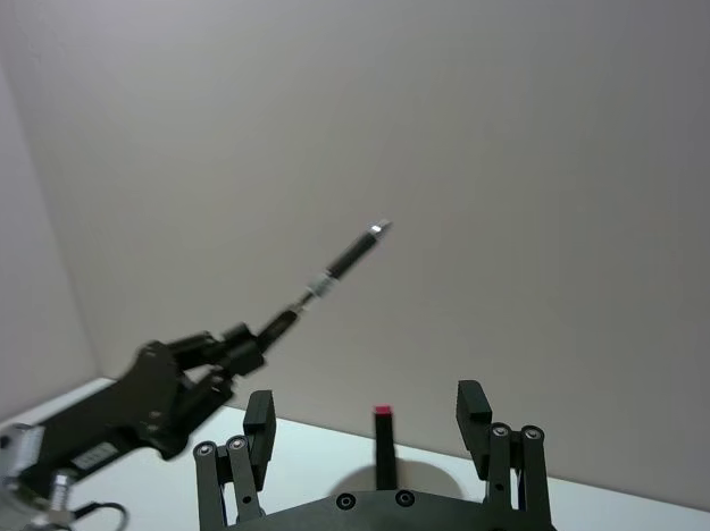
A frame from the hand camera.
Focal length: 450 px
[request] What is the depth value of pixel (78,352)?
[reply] Around 94.8 cm.
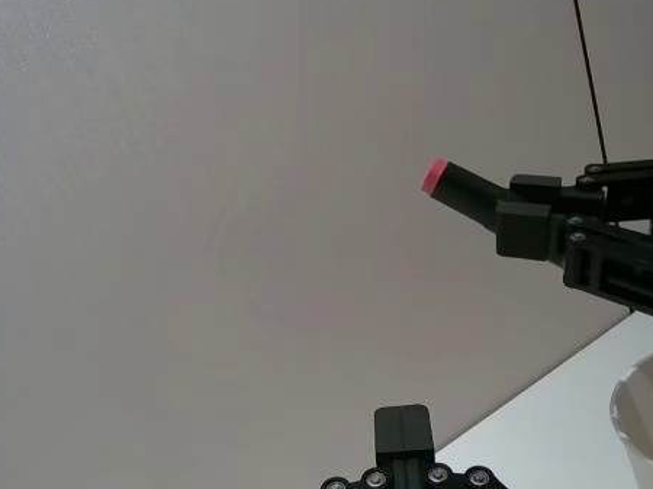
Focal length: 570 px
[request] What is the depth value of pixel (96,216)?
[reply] Around 29.2 cm.
